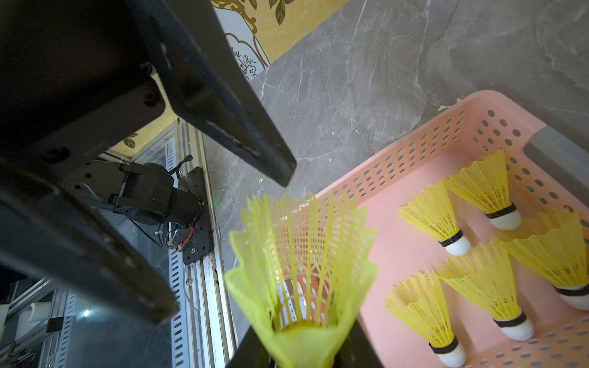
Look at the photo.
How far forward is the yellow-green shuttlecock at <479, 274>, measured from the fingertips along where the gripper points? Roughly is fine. 9 cm
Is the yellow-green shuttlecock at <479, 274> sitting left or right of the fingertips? Right
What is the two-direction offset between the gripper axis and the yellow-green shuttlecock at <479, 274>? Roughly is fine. 18 cm to the right, 8 cm down
